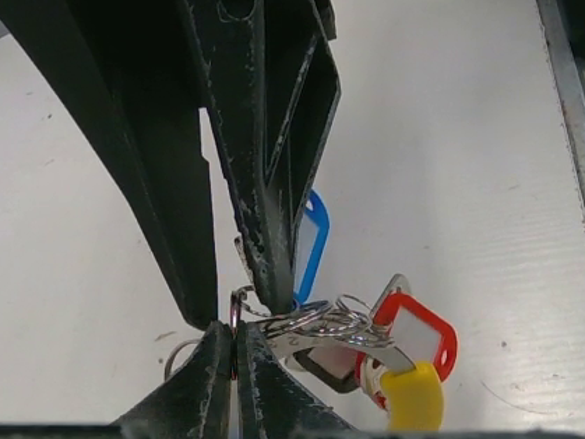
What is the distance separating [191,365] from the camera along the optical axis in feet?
0.346

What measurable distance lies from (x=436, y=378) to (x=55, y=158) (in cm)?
44.6

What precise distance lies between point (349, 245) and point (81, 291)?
205mm

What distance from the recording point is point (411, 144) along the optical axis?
1.089 feet

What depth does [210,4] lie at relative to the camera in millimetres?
120

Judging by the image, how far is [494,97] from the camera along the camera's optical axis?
1.067ft

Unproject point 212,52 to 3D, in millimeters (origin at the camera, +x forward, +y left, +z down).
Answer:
(124, 18, -37)

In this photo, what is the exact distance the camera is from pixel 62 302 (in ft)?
1.281

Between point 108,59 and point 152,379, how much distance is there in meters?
0.232

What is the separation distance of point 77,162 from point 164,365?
246 mm

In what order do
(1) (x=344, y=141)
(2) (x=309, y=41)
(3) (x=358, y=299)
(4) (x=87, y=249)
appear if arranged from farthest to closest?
(4) (x=87, y=249)
(1) (x=344, y=141)
(3) (x=358, y=299)
(2) (x=309, y=41)

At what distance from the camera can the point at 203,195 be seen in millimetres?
168

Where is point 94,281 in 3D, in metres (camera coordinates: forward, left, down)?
(0.387, 0.145, 0.045)

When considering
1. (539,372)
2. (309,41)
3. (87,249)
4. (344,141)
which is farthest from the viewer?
(87,249)

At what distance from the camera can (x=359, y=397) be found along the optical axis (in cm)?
25.8

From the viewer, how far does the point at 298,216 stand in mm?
161

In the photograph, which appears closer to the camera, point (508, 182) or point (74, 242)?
point (508, 182)

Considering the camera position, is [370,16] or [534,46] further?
[370,16]

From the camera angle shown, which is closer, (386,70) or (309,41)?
(309,41)

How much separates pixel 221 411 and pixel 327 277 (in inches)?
8.80

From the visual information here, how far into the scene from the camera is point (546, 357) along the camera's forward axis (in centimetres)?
23.8

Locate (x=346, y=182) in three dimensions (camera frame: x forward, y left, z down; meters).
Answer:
(0.337, -0.032, -0.022)

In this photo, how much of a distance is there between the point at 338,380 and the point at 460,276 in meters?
0.128
